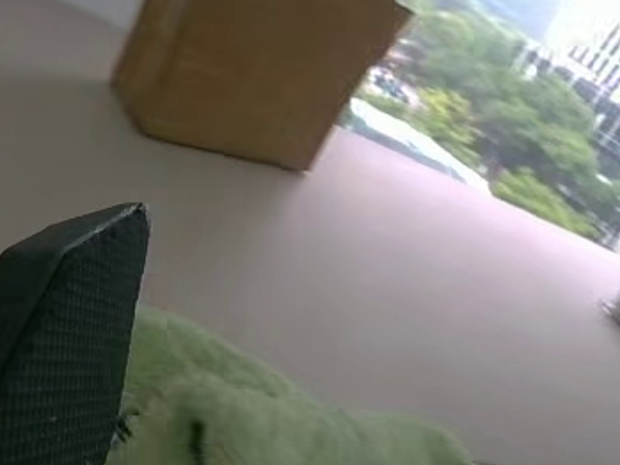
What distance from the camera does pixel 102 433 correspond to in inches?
3.34

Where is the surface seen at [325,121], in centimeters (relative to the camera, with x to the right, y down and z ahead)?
(1.2, -7.8, 48.7)

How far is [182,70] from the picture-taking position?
41.8 centimetres

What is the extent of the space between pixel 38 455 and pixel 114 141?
1.215 feet

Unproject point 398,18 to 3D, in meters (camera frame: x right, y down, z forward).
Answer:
(0.058, -0.140, 0.449)

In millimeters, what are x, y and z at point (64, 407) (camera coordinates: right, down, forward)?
(-25, 18, 74)

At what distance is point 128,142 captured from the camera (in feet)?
1.40

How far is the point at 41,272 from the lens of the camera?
0.07 metres

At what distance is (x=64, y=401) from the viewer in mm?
74

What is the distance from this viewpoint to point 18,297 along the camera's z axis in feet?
0.23

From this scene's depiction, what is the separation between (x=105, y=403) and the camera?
3.38 inches

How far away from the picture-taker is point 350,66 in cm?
46.1

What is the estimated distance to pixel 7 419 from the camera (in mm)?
63
